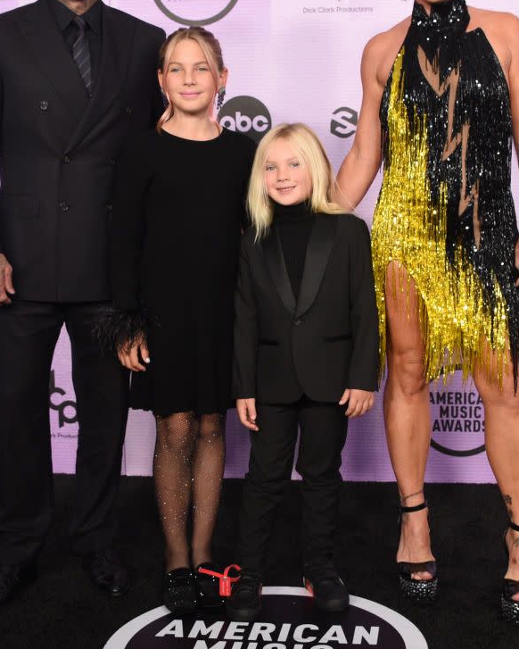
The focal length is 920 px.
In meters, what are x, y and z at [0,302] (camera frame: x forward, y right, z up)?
(2.52, -0.72, 0.06)

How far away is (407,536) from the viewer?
258cm

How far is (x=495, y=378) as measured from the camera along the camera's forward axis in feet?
7.87

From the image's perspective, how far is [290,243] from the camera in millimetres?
2401

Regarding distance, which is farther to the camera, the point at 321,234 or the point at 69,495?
the point at 69,495

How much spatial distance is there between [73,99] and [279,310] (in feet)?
2.68

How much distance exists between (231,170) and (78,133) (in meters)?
0.44

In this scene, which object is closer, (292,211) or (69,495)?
(292,211)

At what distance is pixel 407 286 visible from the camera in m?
2.41

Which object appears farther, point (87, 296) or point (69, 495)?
point (69, 495)

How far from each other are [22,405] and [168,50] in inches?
41.8

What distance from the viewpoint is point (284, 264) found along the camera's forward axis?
94.1 inches

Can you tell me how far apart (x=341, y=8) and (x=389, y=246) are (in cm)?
144

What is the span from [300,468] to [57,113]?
118 centimetres

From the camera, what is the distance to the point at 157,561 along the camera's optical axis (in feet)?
9.35

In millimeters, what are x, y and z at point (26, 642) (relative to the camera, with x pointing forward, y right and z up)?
(2323, -586, -797)

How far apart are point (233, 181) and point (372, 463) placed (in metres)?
1.69

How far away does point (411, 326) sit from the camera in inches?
95.7

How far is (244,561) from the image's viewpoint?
248cm

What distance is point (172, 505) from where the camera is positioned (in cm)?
250

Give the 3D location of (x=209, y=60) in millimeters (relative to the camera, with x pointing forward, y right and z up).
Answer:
(2363, -131, 688)
